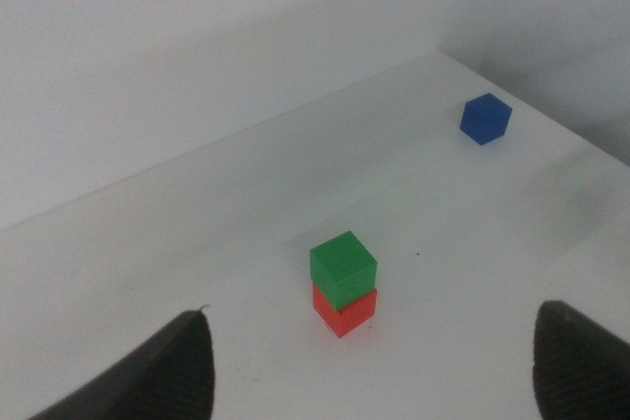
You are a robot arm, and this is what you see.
[request] Suppose a pointer is wrongly resting on the blue cube @ (x=485, y=118) instead of the green cube @ (x=343, y=263). To fix it, should it slide right or left in the picture?
[reply] left
[request] Suppose the image is mirrored top-to-bottom; is the green cube @ (x=343, y=263) then positioned higher in it than the blue cube @ (x=485, y=118)?
[reply] yes
[request] Suppose the blue cube @ (x=485, y=118) moved straight down the image without any sideways drift. Would it end up in the right half of the frame?
[reply] yes
